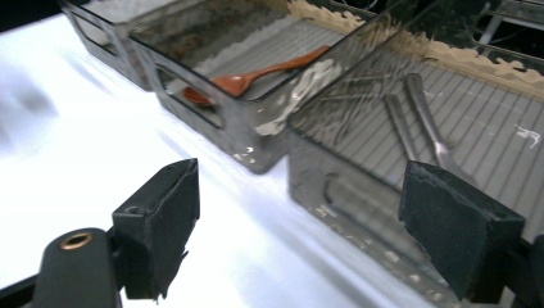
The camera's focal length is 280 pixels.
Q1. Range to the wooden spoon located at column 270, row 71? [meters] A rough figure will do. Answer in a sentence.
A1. Relative to the camera, the wooden spoon located at column 270, row 71 sits at a depth of 0.30 meters.

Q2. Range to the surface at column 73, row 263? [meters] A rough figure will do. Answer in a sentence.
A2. Relative to the camera, the surface at column 73, row 263 sits at a depth of 0.05 meters.

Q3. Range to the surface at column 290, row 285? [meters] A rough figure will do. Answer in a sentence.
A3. Relative to the camera, the surface at column 290, row 285 sits at a depth of 0.17 meters.

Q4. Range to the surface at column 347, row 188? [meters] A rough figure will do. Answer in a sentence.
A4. Relative to the camera, the surface at column 347, row 188 sits at a depth of 0.15 meters.

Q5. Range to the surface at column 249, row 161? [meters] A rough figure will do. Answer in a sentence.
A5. Relative to the camera, the surface at column 249, row 161 sits at a depth of 0.22 meters.

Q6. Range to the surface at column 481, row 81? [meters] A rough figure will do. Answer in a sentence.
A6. Relative to the camera, the surface at column 481, row 81 sits at a depth of 0.29 meters.

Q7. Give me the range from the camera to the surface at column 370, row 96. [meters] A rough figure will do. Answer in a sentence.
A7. The z-distance from the camera to the surface at column 370, row 96 is 0.25 meters.

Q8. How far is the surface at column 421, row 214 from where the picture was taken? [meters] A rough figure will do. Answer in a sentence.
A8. The surface at column 421, row 214 appears at a camera distance of 0.09 meters.

